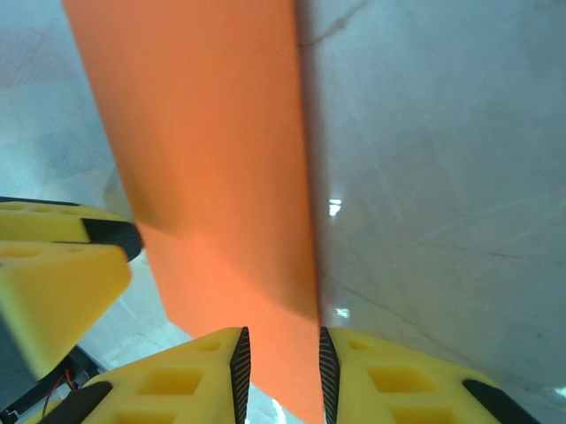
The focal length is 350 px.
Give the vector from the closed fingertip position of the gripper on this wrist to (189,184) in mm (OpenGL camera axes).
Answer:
(-29, 44, -13)

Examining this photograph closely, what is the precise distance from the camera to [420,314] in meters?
0.08

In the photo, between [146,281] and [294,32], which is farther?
[146,281]

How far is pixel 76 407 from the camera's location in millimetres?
55

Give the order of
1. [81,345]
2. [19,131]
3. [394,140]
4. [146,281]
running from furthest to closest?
[81,345], [19,131], [146,281], [394,140]

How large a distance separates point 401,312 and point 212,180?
59mm

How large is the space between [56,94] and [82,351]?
311mm

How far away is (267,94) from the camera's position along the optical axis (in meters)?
0.08

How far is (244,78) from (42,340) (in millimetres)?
91

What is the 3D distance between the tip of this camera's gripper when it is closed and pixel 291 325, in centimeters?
1.7

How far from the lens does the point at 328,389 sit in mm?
80

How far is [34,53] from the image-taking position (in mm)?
142

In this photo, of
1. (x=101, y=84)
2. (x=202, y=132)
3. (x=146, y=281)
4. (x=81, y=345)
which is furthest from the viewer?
(x=81, y=345)

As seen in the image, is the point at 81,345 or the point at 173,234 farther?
the point at 81,345

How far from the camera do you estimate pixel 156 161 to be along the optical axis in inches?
4.55

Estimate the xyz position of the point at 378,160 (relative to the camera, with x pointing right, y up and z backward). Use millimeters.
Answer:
(20, 11, -69)

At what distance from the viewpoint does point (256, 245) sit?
97 millimetres

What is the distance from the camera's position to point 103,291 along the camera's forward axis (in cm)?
11.4

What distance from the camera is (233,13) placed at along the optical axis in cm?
7.4

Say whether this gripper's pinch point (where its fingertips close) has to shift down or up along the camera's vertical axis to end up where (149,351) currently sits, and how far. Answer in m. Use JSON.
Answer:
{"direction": "down", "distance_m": 0.051}

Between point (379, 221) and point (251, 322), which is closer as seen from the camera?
point (379, 221)

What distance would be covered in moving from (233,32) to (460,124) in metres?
0.05

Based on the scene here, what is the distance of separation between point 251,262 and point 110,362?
270 millimetres

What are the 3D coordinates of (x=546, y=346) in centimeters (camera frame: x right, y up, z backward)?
(5.0, -2.5, -6.4)

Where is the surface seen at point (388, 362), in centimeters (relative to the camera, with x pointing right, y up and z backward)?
(2.2, -3.0, -6.8)

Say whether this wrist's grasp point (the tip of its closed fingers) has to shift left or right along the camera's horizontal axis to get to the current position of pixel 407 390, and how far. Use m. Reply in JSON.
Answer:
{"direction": "right", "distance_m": 0.024}

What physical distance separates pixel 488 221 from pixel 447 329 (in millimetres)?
28
